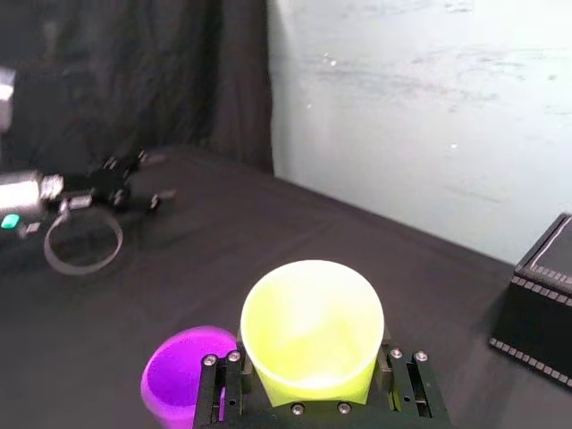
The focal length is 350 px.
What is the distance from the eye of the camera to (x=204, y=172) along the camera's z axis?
2.472 ft

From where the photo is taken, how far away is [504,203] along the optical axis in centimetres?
65.4

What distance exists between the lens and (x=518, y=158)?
0.608 metres

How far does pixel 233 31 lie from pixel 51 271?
68.4cm

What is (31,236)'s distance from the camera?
550 mm

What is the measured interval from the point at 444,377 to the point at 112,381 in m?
0.298

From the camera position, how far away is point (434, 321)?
36.0 cm

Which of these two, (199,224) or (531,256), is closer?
(531,256)

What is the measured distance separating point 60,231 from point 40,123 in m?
0.324

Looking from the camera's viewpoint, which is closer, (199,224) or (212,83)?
(199,224)

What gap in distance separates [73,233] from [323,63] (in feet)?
2.149

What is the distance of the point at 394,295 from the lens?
0.396 metres

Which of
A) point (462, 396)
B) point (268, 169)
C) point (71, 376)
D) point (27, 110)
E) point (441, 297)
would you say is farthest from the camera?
point (268, 169)

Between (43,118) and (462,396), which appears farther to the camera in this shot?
(43,118)

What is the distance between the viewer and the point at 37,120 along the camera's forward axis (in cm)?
72.8

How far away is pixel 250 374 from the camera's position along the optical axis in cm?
15.1

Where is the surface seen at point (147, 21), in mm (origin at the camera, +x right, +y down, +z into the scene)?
(-312, -435, 764)

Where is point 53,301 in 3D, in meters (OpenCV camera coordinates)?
(-0.283, 0.098, 0.417)

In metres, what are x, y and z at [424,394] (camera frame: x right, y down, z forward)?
(0.054, 0.070, 0.141)

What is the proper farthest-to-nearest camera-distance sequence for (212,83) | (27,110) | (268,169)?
(268,169)
(212,83)
(27,110)

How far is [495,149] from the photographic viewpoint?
2.074 ft

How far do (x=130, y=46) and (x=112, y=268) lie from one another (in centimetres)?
55.0

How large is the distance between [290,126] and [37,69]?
0.602 metres
